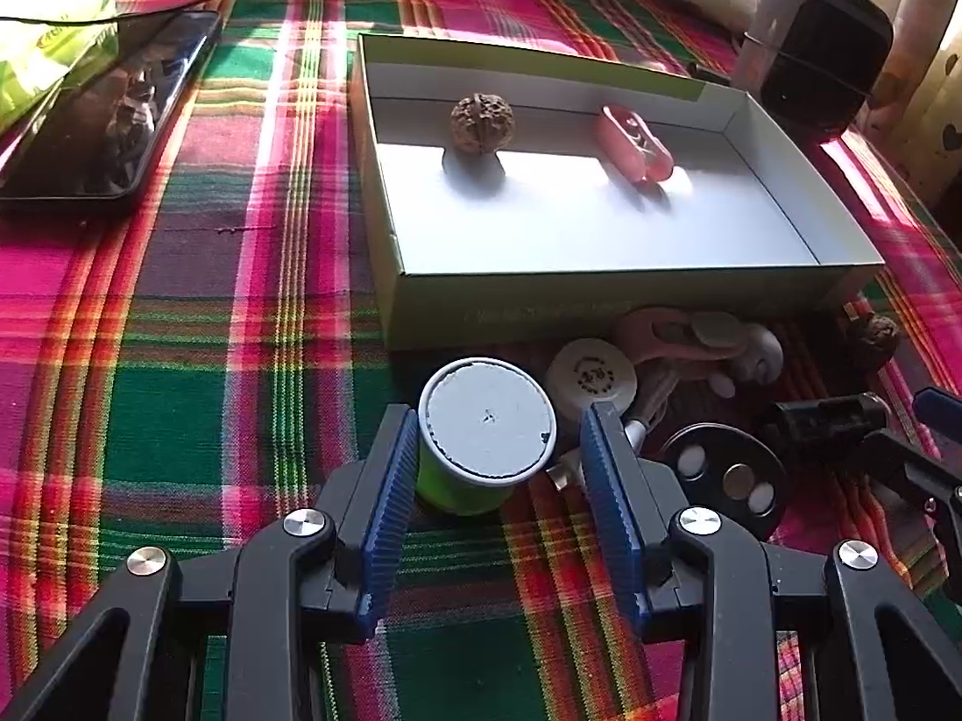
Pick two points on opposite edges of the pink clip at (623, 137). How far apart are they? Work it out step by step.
Actual size ~ 4.8 cm
Opposite edges: (601, 110), (661, 184)
Apparent size = sqrt((661 - 601)**2 + (184 - 110)**2) = 95 px
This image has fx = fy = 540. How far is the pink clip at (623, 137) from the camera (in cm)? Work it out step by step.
Depth = focal length * actual size / apparent size = 540 * 4.8 / 95 = 27.3 cm
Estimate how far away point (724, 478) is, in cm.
13.7
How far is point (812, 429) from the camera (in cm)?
16.0
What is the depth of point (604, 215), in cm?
23.5
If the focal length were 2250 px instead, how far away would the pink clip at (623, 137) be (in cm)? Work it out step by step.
Depth = focal length * actual size / apparent size = 2250 * 4.8 / 95 = 113.7 cm
